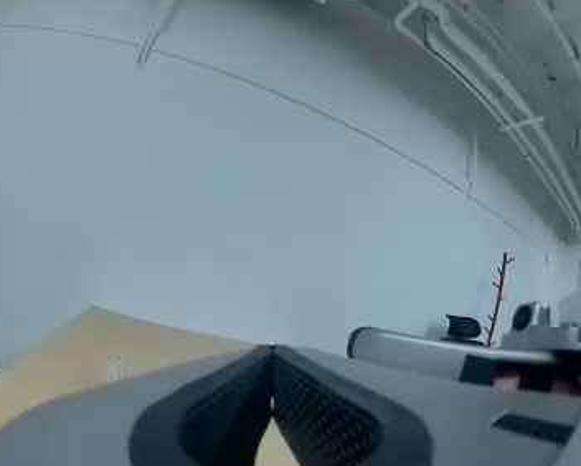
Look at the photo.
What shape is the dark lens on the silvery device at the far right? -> Round
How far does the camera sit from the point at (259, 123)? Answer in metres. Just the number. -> 1.222
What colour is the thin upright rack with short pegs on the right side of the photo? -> Red
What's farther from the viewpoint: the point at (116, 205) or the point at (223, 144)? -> point at (223, 144)
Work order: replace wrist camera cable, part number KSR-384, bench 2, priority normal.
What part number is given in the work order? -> KSR-384
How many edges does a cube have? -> Twelve
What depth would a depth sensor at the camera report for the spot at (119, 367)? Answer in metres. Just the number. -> 0.613
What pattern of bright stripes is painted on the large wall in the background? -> The large wall has no bright stripes; it is plain and pale.
